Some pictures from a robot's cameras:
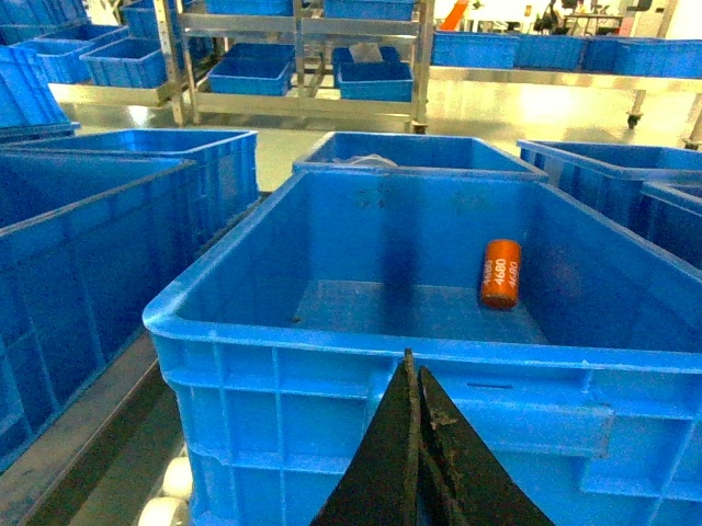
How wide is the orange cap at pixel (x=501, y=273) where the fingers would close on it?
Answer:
44 millimeters
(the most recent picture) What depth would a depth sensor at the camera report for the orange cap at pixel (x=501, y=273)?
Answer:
554 millimeters
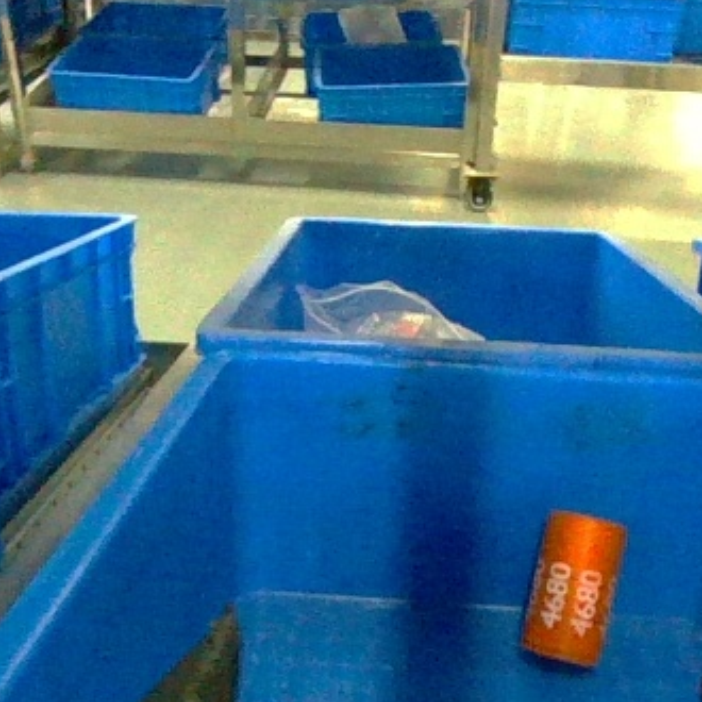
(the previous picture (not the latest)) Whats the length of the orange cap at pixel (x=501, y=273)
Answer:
92 millimeters
